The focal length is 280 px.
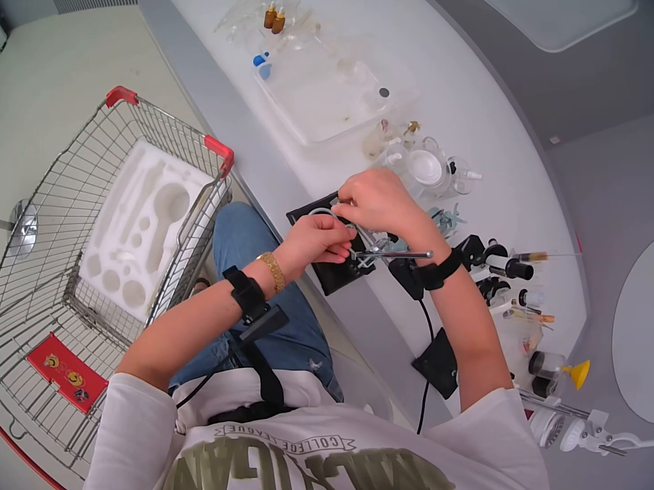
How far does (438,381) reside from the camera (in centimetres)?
67.0

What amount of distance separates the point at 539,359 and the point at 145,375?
1.280 meters

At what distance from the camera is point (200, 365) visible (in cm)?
37.1

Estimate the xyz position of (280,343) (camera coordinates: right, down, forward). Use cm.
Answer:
(-7.9, 17.0, 45.3)

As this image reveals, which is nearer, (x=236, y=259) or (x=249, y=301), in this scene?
(x=249, y=301)

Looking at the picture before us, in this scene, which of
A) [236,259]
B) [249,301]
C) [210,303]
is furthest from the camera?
[236,259]

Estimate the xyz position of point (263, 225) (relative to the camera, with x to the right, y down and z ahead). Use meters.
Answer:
(-0.148, -0.045, 0.635)

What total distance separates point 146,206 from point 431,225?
2.264 ft

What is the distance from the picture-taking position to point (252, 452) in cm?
17.3

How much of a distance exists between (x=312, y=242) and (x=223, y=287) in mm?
137

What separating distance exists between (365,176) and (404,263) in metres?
0.138

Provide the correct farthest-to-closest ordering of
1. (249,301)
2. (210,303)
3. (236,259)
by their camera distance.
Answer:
(236,259)
(249,301)
(210,303)

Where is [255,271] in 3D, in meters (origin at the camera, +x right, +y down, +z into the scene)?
(-0.092, 0.034, 0.350)

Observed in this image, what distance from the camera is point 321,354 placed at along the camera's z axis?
1.614 ft

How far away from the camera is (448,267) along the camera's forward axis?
346 millimetres

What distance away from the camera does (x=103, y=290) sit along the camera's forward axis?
607 mm

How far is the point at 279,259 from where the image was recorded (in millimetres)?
365

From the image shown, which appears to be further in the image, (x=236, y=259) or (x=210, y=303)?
(x=236, y=259)

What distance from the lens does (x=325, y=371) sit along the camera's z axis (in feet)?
1.392

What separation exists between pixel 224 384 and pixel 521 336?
976 millimetres

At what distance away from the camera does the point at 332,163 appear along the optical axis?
0.621 meters

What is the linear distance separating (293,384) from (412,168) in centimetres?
48.0
